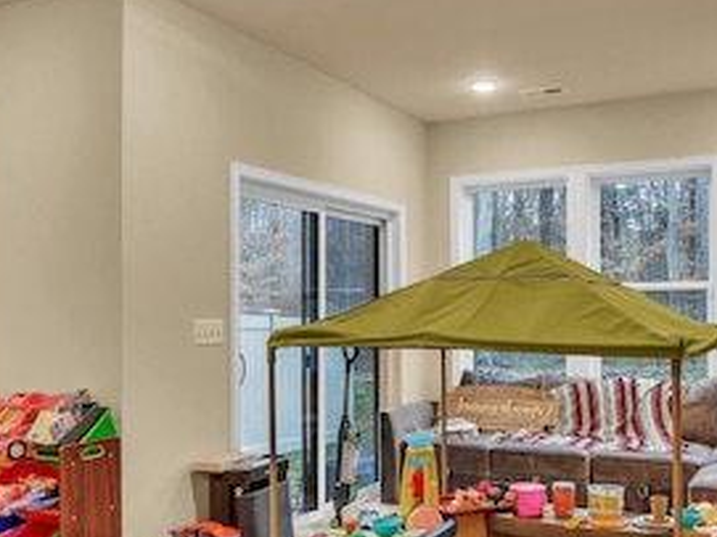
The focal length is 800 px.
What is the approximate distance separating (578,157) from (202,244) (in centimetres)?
283

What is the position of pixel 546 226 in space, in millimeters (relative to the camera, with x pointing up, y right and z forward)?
(295, 1363, 5640)

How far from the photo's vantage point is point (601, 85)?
497 centimetres

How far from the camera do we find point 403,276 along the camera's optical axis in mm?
5595

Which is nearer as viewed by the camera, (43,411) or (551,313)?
(551,313)

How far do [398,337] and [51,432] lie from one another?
193 centimetres

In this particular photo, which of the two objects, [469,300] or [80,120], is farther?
[80,120]

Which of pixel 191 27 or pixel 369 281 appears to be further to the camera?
pixel 369 281

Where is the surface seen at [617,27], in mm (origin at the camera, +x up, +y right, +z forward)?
(1197, 1309, 3961)

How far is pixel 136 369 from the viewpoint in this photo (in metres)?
3.45

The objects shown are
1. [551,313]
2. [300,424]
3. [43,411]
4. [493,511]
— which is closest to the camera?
[551,313]

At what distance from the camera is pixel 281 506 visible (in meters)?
3.91

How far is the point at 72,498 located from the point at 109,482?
181 millimetres

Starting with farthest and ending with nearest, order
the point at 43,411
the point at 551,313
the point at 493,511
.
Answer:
the point at 43,411, the point at 493,511, the point at 551,313

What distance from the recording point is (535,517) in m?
2.85

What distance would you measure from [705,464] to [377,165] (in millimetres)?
2756

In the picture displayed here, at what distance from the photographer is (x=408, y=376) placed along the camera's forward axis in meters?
5.60

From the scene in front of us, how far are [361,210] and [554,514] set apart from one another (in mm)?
2834

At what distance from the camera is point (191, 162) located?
3.81 meters

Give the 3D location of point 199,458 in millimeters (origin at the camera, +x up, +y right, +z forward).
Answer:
(-888, -719, 3718)

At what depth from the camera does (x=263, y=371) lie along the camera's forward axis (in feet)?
14.3

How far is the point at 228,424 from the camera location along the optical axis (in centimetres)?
390

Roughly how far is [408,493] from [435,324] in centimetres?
154
